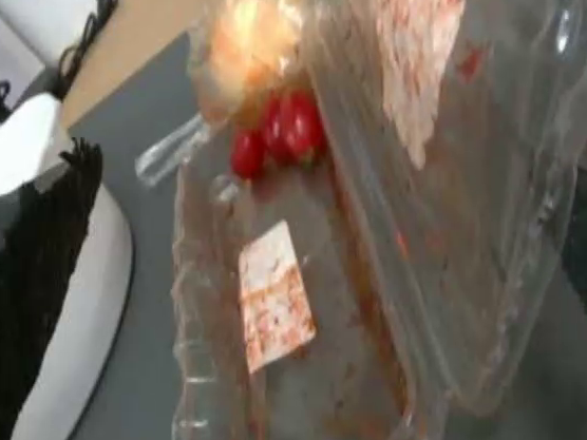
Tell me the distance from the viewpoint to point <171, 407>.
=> 10.3 inches.
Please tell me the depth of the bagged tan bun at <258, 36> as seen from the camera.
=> 11.4 inches.
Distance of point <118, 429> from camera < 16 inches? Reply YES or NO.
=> YES.
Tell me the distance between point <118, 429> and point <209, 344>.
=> 3.4 inches.
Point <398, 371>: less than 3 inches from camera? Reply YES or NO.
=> NO.
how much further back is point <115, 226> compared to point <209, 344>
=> 4.4 inches.
